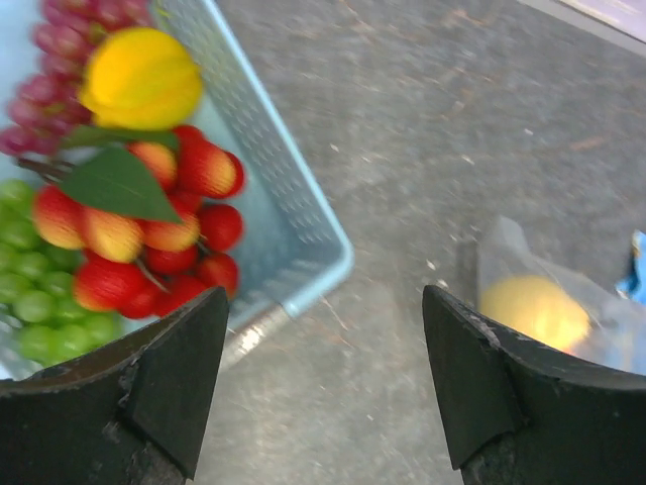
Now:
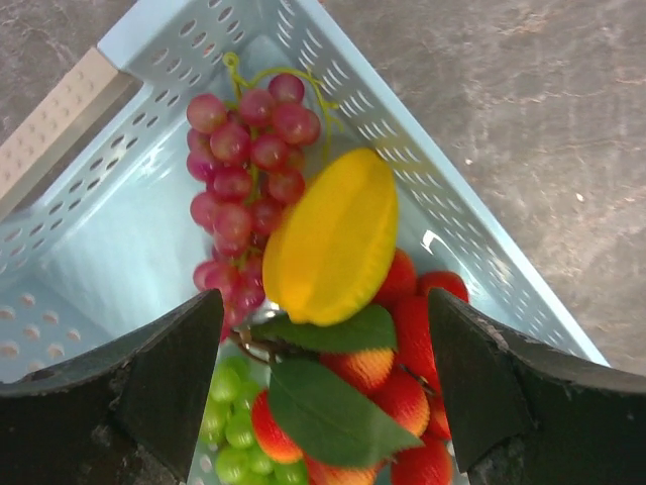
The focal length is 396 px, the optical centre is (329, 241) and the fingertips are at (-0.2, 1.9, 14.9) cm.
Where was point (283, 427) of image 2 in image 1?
[70, 193]
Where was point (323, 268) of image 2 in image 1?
[134, 78]
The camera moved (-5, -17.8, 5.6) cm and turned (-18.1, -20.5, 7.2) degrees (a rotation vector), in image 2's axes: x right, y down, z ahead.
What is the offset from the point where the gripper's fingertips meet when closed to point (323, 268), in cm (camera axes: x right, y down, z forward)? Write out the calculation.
Match in image 1: (134, 78)
Lens distortion: small
Without the rotation = (134, 78) rotated by (18.1, 20.5, -7.2) degrees = (243, -43)
Disparity in y = -43 - 268 = -311 px
Pixels from centre = -43 - 241 = -284 px
Depth = (focal length × move down - pixels from centre × move ahead) / disparity = (396 × (-17.8) - (-284) × 5.6) / (-311) = (-7048.8 - (-1590.4)) / (-311) = -5458.4 / (-311) = 17.6 cm
Right of the camera = (x - centre x) × depth / focal length = (323 - 329) × 17.6 / 396 = -0.3 cm
Down from the camera = (y - centre y) × depth / focal length = (268 - 241) × 17.6 / 396 = 1.2 cm
Offset = (right, down, depth) - fingertips = (-0.3, 1.2, 17.6) - (-0.2, 1.9, 14.9) = (-0.1, -0.7, 2.7) cm
Would the fingertips close on that exact spot? no
